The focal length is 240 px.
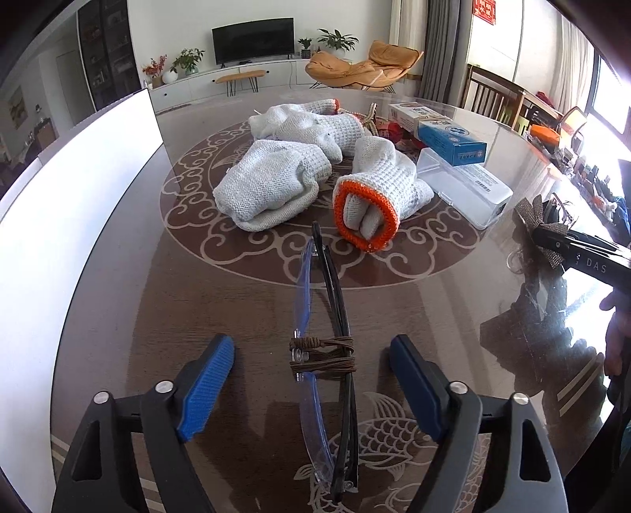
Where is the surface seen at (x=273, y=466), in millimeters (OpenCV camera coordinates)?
(-18, 96, 92)

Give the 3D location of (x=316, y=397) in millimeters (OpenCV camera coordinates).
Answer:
(4, 64, 114)

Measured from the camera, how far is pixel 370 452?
3.74 inches

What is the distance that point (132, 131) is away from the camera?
219 millimetres

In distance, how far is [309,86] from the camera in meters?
2.155

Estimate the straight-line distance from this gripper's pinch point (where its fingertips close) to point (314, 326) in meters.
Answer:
0.008

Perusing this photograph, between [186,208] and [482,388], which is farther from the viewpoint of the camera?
[186,208]

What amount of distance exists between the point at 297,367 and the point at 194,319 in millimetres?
71

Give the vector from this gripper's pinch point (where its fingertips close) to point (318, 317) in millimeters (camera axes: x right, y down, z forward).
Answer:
(5, -8, 9)

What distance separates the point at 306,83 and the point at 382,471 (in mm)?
3006

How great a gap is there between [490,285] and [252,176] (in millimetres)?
194

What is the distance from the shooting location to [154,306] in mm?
144

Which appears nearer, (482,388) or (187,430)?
(187,430)

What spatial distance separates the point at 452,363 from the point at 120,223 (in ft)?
1.027

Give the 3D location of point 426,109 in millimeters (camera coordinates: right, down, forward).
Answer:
(140, -193, 217)

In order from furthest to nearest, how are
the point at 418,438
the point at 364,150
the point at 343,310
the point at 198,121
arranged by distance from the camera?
the point at 198,121 > the point at 364,150 > the point at 343,310 > the point at 418,438

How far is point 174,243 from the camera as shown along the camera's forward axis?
0.177 metres

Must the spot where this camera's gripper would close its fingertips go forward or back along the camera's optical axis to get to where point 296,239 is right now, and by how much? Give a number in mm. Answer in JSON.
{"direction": "forward", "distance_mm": 44}

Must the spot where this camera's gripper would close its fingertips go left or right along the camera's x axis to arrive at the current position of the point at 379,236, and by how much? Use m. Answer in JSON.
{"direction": "right", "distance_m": 0.044}

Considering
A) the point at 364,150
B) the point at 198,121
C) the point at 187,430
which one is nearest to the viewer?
the point at 187,430

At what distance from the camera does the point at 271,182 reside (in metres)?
0.156

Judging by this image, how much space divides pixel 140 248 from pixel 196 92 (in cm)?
291.2

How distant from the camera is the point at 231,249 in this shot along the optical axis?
0.171 metres

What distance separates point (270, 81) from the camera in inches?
80.77

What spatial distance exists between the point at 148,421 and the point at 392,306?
0.138 meters

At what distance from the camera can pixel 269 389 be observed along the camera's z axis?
0.381ft

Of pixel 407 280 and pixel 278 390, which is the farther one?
pixel 407 280
